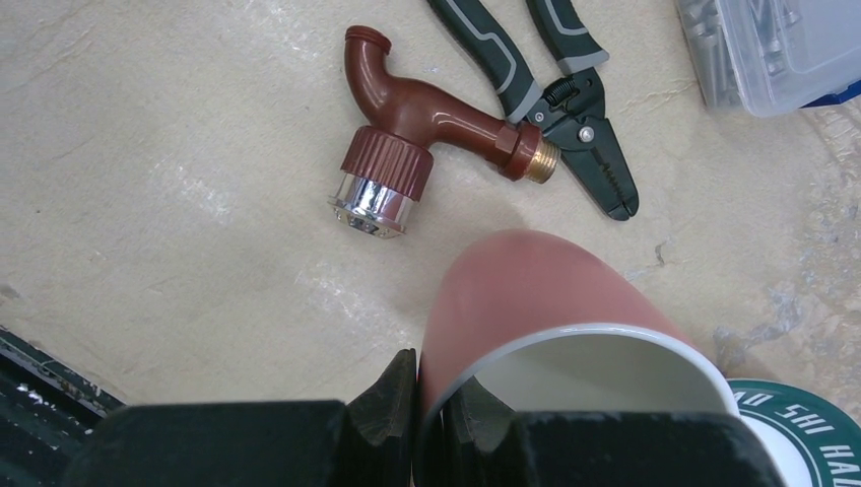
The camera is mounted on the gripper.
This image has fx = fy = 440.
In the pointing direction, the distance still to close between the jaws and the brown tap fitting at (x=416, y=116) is 9 centimetres.
